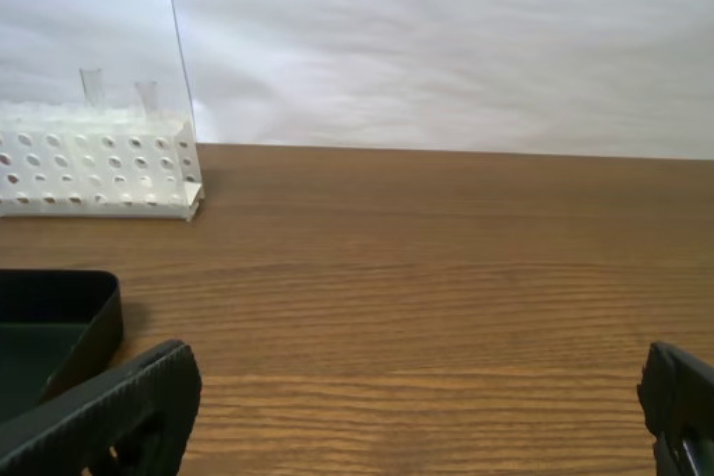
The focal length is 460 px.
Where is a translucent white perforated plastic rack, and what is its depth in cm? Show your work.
Position in the image: (70, 161)
Edge pixels: (87, 109), (87, 216)
Size in the image = 216 − 109 = 107 px
True size ≈ 10.0 cm
Distance from the camera = focal length × true size ÷ size in the image = 460 × 10.0 ÷ 107 = 43.0 cm
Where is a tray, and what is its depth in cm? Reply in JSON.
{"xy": [48, 331], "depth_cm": 31.0}
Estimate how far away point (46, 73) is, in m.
0.53
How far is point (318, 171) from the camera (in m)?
0.55
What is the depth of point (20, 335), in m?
0.30
